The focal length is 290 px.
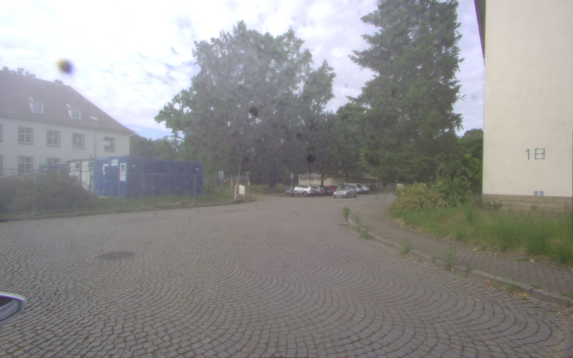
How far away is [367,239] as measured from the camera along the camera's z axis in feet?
29.9

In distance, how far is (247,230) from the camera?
9.65 metres

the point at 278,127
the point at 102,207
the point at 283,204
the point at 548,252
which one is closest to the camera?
the point at 548,252

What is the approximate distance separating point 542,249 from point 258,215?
10.5m

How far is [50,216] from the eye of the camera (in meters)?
13.1

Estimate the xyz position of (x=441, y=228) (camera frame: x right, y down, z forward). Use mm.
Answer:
(4591, 1252, 8692)

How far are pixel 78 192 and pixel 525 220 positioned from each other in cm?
1832

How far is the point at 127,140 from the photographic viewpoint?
48971mm

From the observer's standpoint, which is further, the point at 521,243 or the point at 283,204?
the point at 283,204

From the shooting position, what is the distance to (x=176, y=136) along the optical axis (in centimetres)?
7175

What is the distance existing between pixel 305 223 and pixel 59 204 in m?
12.0

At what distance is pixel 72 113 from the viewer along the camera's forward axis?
1721 inches

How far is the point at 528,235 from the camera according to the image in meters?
7.15

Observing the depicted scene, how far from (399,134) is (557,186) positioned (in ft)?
23.0

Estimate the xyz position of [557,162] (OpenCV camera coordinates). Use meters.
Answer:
(11.53, -0.92, 12.49)

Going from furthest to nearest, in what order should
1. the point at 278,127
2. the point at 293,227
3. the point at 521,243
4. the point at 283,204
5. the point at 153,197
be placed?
the point at 278,127 → the point at 283,204 → the point at 153,197 → the point at 293,227 → the point at 521,243

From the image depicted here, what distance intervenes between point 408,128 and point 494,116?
3763 millimetres

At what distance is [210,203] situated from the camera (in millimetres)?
20874

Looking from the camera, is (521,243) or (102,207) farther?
(102,207)

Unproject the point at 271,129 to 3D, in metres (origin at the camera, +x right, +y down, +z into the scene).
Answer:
(-2.33, -8.08, 45.10)

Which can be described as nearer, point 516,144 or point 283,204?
point 516,144

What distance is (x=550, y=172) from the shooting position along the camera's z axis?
12622 mm

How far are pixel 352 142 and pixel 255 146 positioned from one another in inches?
1044
